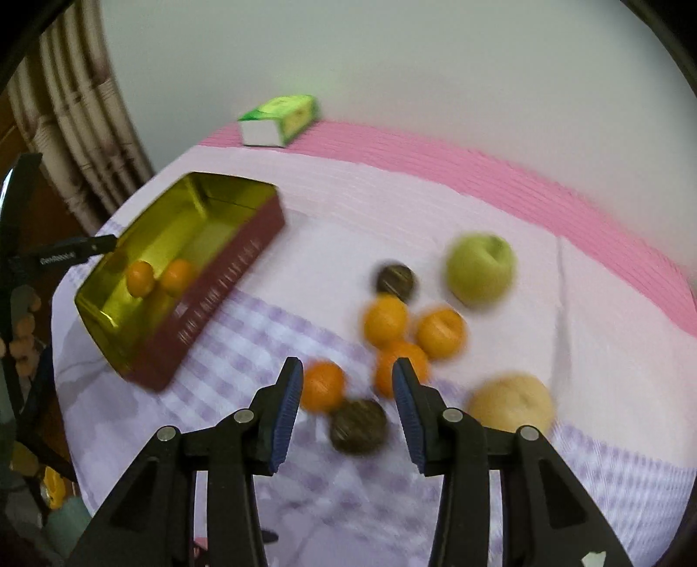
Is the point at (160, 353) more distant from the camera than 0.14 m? Yes.
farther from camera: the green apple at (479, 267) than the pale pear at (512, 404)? Yes.
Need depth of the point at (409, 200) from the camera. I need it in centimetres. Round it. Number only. 31
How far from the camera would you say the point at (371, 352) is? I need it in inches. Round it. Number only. 8
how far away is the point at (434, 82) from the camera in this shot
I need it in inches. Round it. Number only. 12
